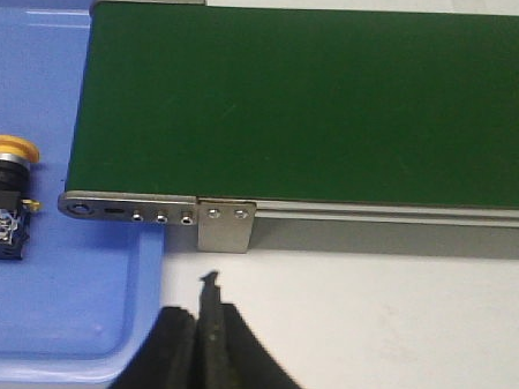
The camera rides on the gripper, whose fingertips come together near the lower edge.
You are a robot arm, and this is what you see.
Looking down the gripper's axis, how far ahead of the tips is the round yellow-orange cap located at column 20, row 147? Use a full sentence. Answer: The axial distance from the jaws to the round yellow-orange cap located at column 20, row 147 is 26.9 cm.
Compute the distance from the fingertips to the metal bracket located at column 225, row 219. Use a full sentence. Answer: The Euclidean distance from the gripper fingertips to the metal bracket located at column 225, row 219 is 21.8 cm.
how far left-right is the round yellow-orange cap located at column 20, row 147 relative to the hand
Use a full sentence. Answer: The TCP must translate sideways to align with the round yellow-orange cap located at column 20, row 147, by 11.2 cm left.
